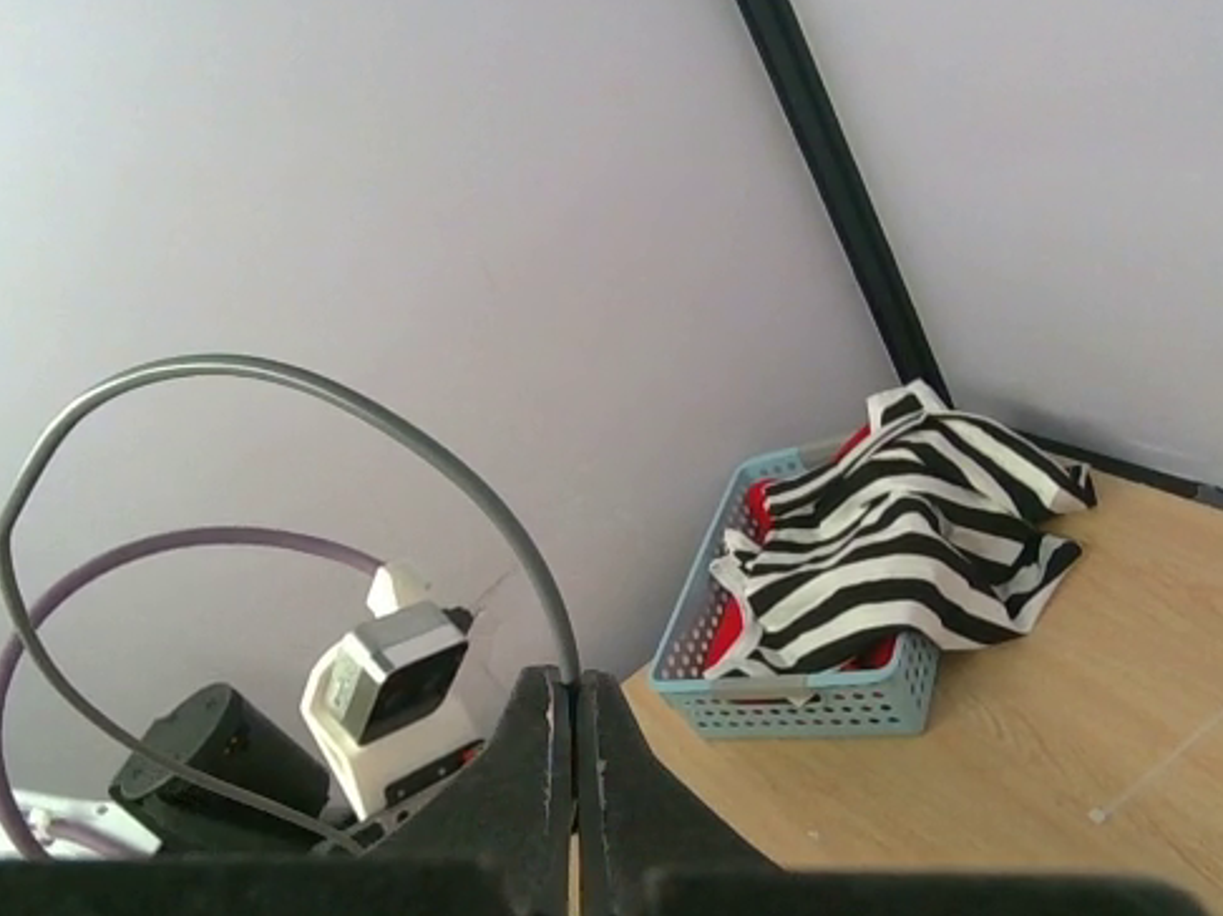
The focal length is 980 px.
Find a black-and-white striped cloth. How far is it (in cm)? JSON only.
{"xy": [897, 537], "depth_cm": 71.3}
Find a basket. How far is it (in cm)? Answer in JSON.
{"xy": [882, 700], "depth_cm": 68.8}
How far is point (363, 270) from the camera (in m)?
0.766
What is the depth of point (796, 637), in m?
0.748
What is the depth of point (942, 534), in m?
0.723
